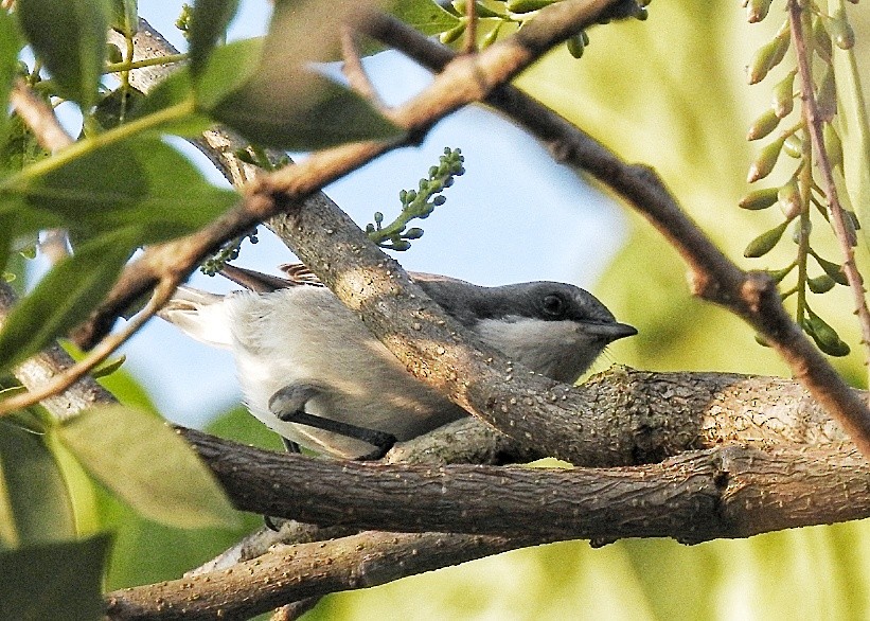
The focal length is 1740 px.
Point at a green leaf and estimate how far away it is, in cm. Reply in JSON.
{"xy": [125, 192], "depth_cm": 33.5}
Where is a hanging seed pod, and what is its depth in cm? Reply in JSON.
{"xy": [828, 96], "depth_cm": 47.8}
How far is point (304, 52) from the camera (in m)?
0.329
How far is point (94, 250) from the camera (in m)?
0.332
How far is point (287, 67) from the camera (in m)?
0.329
